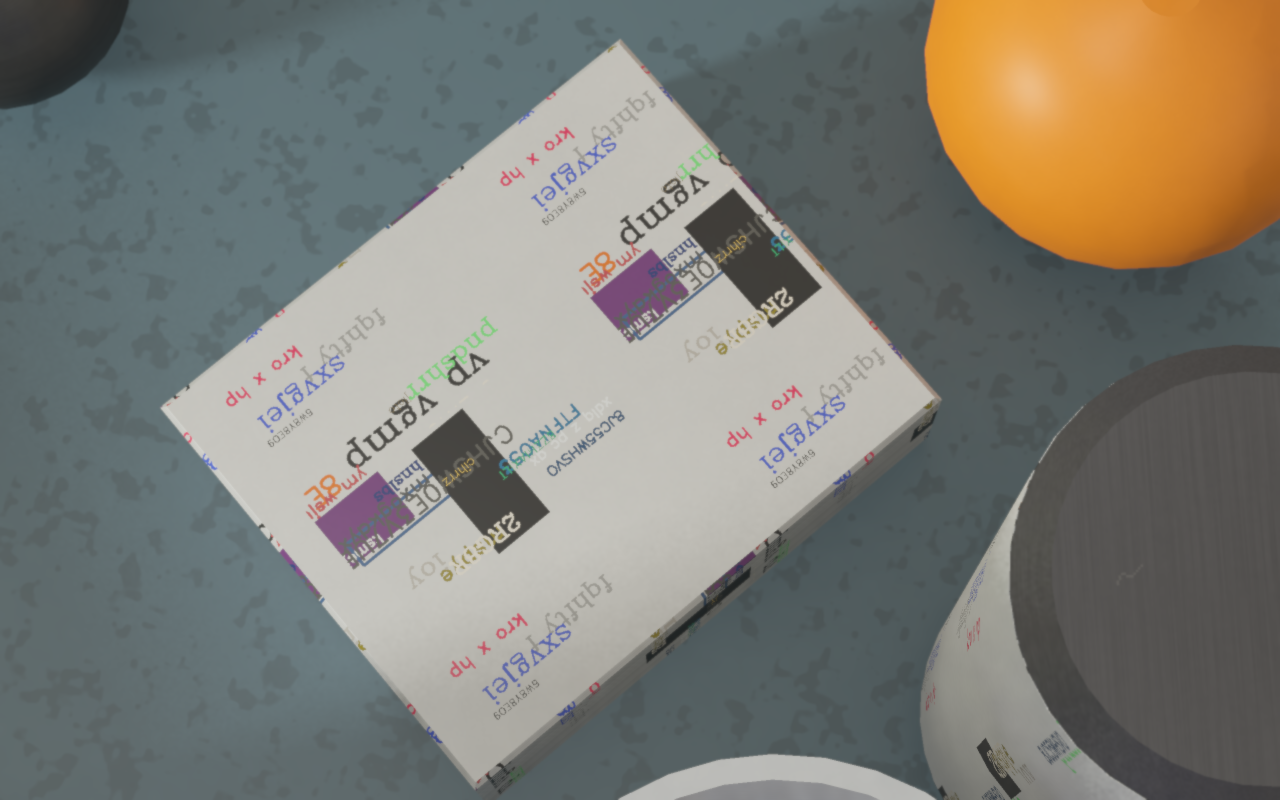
The point at (871, 109) is how far from the camera? Report lengths in cm. 45.6
Estimate how far from the lens the point at (383, 319) is. Report lengths in cm. 42.1
Could you estimate how far the point at (462, 200) is from the camera? Report lengths in cm. 42.5
please estimate depth for the box near (555, 418)
Report lengths in cm. 41.7
In this photo, does the point at (1034, 795) lie less than 20 cm from the point the shot was taken from? no
Compute the depth of the point at (1231, 328) in camera coordinates. Report lengths in cm. 44.7
The point at (1262, 365) nearer to the lens than the point at (999, 799)? yes
Give me the direct distance from the point at (462, 200) to the box near (555, 418). Report lengths in cm. 3.6
